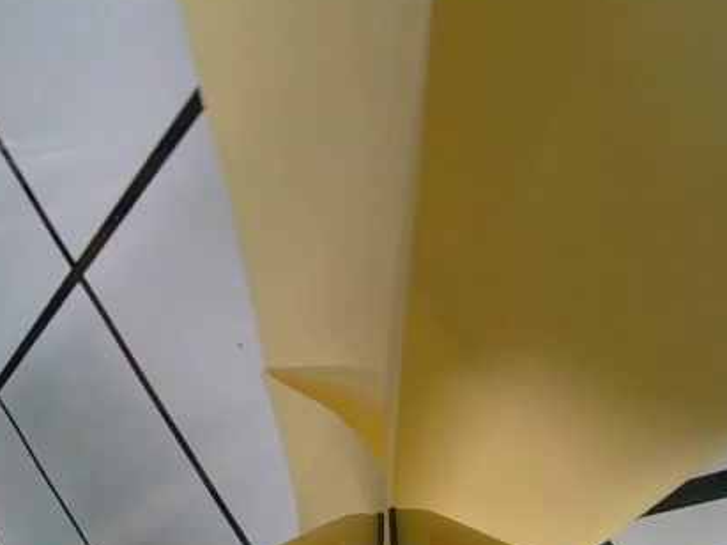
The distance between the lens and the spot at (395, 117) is 4.3 inches.
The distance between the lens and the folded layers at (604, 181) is 3.5 inches.
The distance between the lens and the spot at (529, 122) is 3.7 inches.
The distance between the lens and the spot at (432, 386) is 4.5 inches.
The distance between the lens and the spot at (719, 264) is 3.4 inches.
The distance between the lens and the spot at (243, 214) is 5.5 inches.
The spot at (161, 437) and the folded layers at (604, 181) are 5.6 inches apart.
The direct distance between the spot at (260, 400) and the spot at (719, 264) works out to 4.0 inches.
